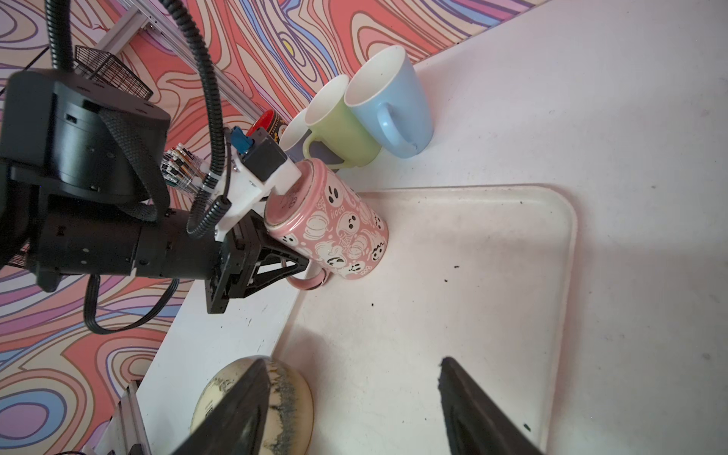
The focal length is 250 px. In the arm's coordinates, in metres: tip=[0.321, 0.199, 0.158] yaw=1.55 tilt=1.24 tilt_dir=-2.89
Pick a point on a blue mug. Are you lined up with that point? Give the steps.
Blue mug: at (390, 102)
Where the gripper would land, going straight down: (466, 407)
Error right in the image ≈ 0.021 m (measured in the arm's xy plane; from this camera angle, the point appears left of the landing spot)
Error up in the image ≈ 0.245 m
Image right, in the arm's axes = (cos(yaw), sin(yaw)) = (cos(1.55), sin(1.55)) = (0.021, 1.000)
Image up, in the arm's axes = (-sin(yaw), cos(yaw)) = (-1.000, 0.021)
Move = error right × image right + error up × image up = 0.021 × (0.021, 1.000) + 0.245 × (-1.000, 0.021) = (-0.245, 0.026) m
Goal = tip + move = (0.321, 0.199) + (-0.245, 0.026) = (0.076, 0.225) m
Distance to move = √((-0.245)² + 0.026²) = 0.246 m
Lined up (within 0.02 m)? 0.246 ≥ 0.02, so no
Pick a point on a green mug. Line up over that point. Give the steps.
Green mug: at (339, 131)
Where the gripper would land, going straight down: (466, 407)
Error right in the image ≈ -0.059 m
Error up in the image ≈ 0.289 m
Image right, in the arm's axes = (cos(yaw), sin(yaw)) = (cos(1.55), sin(1.55)) = (0.021, 1.000)
Image up, in the arm's axes = (-sin(yaw), cos(yaw)) = (-1.000, 0.021)
Move = error right × image right + error up × image up = -0.059 × (0.021, 1.000) + 0.289 × (-1.000, 0.021) = (-0.290, -0.053) m
Goal = tip + move = (0.321, 0.199) + (-0.290, -0.053) = (0.031, 0.146) m
Distance to move = √((-0.290)² + (-0.053)²) = 0.295 m
Lined up already (within 0.02 m)? 0.295 ≥ 0.02, so no
